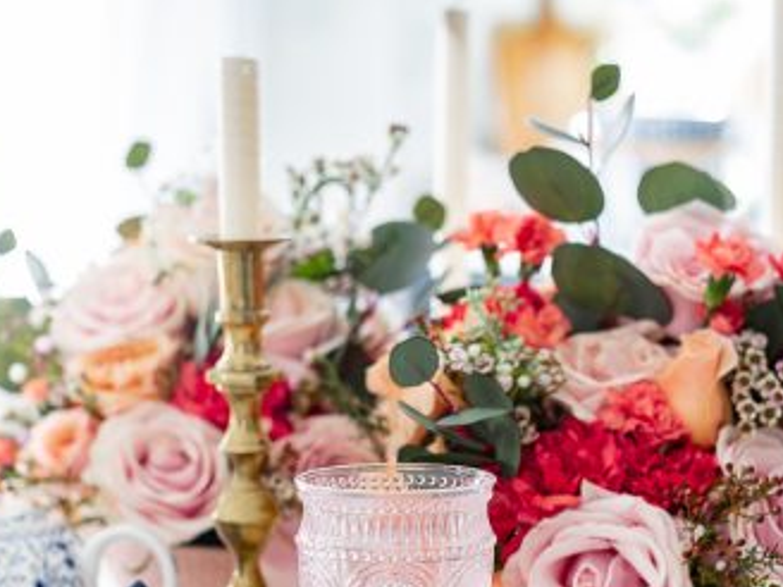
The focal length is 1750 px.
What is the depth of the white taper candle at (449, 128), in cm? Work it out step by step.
Opposite edges: (451, 6), (451, 221)
Actual size ≈ 18.8 cm
Size in pixels = 221 - 6 = 215 px
Distance = focal length * actual size / size in pixels = 1750 * 18.8 / 215 = 153.0 cm
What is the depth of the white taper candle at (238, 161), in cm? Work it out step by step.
Opposite edges: (237, 57), (241, 241)
Actual size ≈ 11.6 cm
Size in pixels = sqrt((241 - 237)^2 + (241 - 57)^2) = 184 px
Distance = focal length * actual size / size in pixels = 1750 * 11.6 / 184 = 110.3 cm
